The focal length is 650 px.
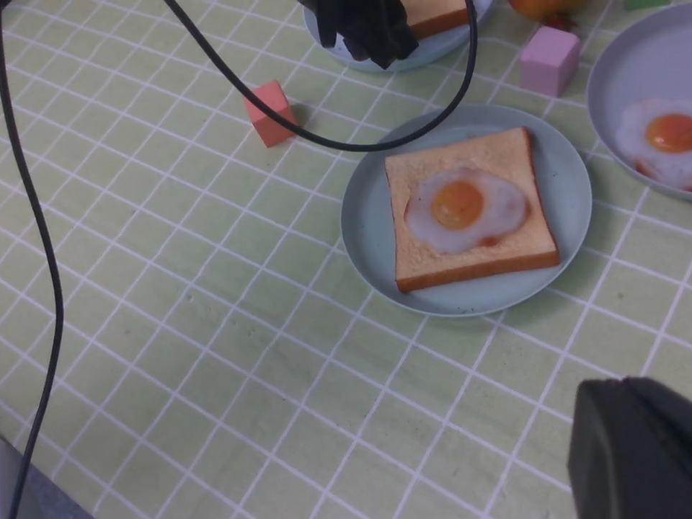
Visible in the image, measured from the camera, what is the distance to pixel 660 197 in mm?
471

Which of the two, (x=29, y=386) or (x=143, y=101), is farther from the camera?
(x=143, y=101)

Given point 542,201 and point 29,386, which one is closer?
point 542,201

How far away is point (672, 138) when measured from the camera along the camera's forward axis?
480 mm

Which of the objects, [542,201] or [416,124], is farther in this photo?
[416,124]

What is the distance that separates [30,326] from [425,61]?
1.362 ft

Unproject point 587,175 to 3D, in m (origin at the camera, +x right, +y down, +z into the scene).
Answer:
(0.175, -0.061, 0.472)

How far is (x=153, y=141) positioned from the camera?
0.64m

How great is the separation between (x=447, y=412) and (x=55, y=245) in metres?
0.39

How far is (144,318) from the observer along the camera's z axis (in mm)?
544

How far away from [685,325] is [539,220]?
4.63 inches

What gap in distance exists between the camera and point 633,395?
9.9cm

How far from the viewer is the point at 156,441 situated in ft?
1.60

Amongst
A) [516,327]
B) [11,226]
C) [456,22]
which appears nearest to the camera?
[516,327]

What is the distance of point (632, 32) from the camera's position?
525 mm

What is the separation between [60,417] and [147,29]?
42.9 cm

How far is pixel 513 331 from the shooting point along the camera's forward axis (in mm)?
454

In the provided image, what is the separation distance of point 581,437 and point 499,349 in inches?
14.36

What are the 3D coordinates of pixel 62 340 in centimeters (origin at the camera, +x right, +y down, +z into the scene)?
(-23.8, 6.8, 55.6)

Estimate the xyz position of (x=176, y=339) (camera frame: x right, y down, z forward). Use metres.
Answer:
(-0.136, 0.064, 0.526)

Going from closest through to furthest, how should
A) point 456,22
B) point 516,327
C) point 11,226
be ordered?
point 516,327 < point 456,22 < point 11,226

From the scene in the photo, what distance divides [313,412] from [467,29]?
359 mm

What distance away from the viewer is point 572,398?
42.1 centimetres
